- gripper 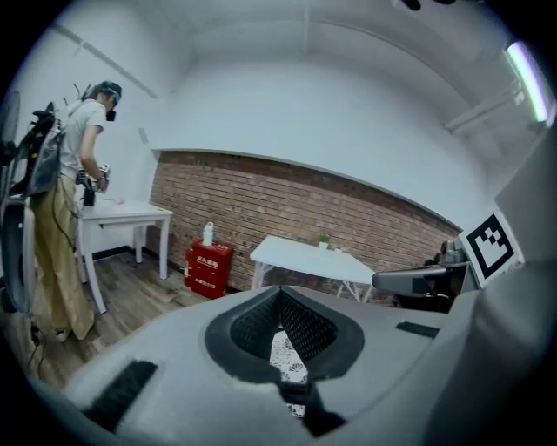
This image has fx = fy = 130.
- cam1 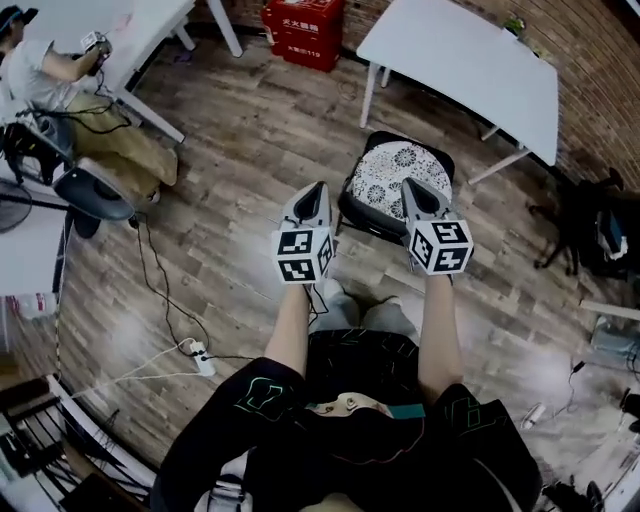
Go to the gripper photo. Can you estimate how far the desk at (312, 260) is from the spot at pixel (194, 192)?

131.8 centimeters

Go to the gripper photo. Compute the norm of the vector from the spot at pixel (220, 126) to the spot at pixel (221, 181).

55.5 centimeters

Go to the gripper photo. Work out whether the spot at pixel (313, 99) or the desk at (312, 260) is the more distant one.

The spot at pixel (313, 99)

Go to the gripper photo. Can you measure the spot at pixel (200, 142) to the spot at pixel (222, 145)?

27.3 centimeters

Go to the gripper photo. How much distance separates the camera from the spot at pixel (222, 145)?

108.3 centimeters

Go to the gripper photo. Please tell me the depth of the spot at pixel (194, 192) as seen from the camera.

125.5 centimeters

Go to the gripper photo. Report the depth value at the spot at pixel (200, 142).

109.9 centimeters

